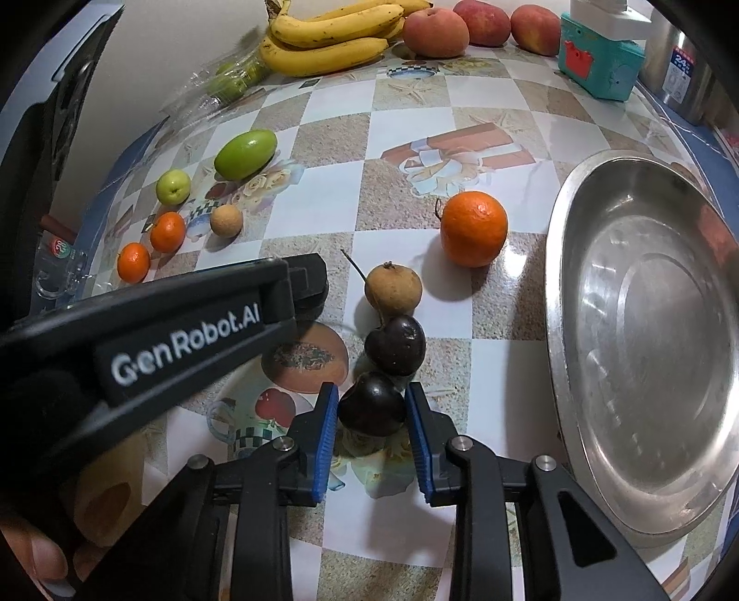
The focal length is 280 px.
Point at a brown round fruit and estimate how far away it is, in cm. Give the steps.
Location: (396, 289)
Opposite edges: (366, 282), (420, 298)
Span in pixels = √((420 - 366)² + (298 - 282)²) = 56 px
Real span ≈ 2.6 cm
Depth = focal length · real span / span in pixels = 280 · 2.6 / 56 = 13.0 cm
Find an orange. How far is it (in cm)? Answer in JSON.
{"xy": [473, 220], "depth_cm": 11.0}
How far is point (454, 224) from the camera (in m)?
0.115
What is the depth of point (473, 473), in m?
0.063
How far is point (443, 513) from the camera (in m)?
0.110
